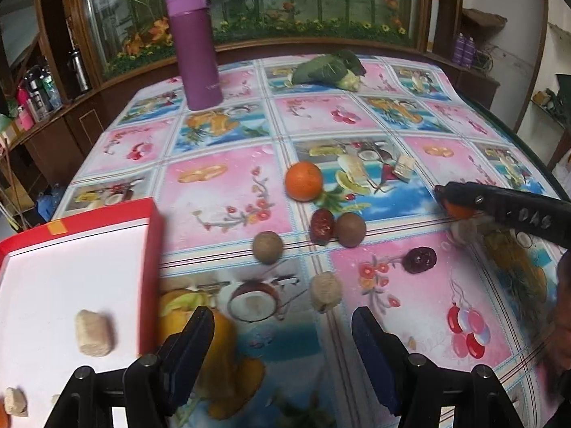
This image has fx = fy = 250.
Reading the picture like a line of English text, which of the rough brown round fruit at (349, 225) or the beige chunk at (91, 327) would you reach last?
The rough brown round fruit.

Is less or more of the beige chunk found on the photo's right half than on its left half?
Less.

